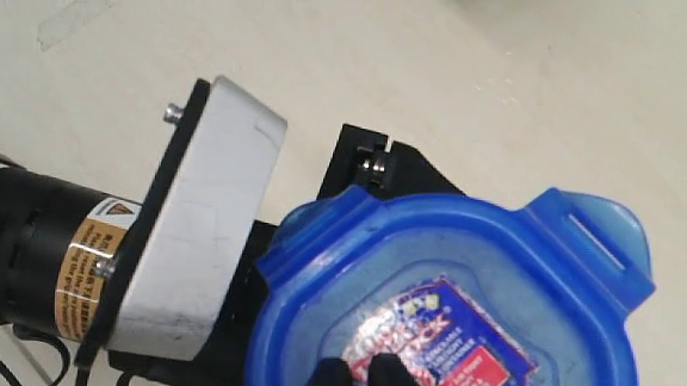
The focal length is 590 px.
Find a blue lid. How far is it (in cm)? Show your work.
Position in the image: (501, 306)
Opposite edges: (254, 331), (632, 360)
Size in pixels = sqrt((632 - 254)**2 + (360 - 331)**2) = 379 px
Physical size ~ 8.7 cm
Depth = focal length * physical size / size in pixels = 590 * 8.7 / 379 = 13.5 cm
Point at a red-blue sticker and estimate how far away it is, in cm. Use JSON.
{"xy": [472, 369], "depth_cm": 13.4}
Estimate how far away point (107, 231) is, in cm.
16.1
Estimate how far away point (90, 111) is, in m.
0.370
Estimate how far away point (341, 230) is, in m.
0.147
